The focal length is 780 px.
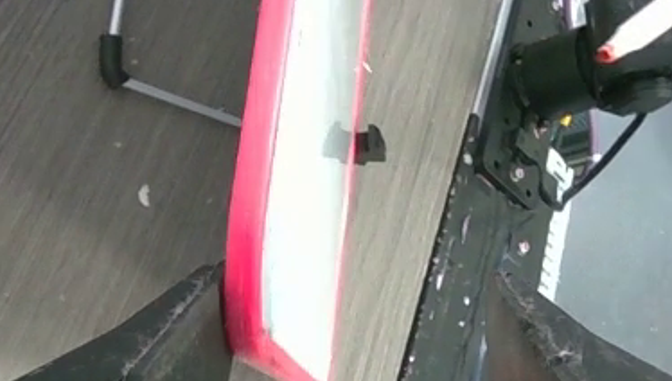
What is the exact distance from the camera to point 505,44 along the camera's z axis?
1.984 ft

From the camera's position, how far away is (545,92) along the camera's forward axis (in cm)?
57.6

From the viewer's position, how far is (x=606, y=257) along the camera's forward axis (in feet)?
2.145

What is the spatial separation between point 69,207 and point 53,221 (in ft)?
0.033

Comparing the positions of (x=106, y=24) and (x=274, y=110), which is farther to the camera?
(x=106, y=24)

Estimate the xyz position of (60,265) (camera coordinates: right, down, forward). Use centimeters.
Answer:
(-12.2, 3.3, 34.9)

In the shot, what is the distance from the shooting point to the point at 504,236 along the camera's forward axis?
561mm

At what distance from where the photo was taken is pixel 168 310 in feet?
0.383

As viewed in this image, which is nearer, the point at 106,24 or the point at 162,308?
the point at 162,308

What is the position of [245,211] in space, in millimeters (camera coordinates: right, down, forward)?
(-16, 4, 141)

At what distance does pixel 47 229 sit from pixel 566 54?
1.256 feet

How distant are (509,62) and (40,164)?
37.2 cm

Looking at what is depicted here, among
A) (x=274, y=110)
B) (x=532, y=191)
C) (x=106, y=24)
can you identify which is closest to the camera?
(x=274, y=110)

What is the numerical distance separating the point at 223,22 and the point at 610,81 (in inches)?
10.51

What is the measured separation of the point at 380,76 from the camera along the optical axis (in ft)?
1.669

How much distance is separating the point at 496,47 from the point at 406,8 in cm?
10.0

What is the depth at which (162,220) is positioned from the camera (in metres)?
0.386

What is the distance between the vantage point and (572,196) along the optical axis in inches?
24.95

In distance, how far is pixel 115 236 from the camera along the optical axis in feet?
1.209

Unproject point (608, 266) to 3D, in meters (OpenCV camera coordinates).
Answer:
(0.232, 0.065, 0.651)

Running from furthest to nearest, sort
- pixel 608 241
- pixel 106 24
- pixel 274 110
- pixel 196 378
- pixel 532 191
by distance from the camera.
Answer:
pixel 608 241, pixel 532 191, pixel 106 24, pixel 274 110, pixel 196 378

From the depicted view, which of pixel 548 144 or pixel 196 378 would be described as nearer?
pixel 196 378

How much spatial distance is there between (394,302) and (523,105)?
8.08 inches
